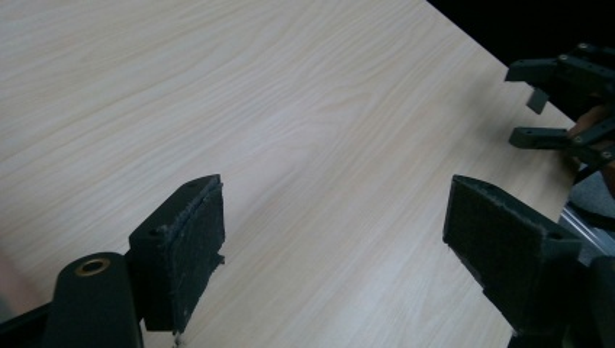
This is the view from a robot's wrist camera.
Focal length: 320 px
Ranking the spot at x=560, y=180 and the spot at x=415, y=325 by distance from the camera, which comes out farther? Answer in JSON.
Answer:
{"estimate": "spot at x=560, y=180"}
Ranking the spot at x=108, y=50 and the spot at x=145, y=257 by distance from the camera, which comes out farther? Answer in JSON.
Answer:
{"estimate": "spot at x=108, y=50"}
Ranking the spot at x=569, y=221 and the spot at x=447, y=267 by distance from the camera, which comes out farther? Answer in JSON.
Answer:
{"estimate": "spot at x=569, y=221"}
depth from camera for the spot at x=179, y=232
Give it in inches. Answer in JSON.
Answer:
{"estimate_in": 2.7}
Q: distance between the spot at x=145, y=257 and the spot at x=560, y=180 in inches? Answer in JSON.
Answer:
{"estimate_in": 17.4}
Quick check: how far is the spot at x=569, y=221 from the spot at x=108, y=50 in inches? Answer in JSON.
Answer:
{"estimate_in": 67.6}
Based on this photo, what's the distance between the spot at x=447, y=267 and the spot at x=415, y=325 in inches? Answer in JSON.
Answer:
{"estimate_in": 2.4}
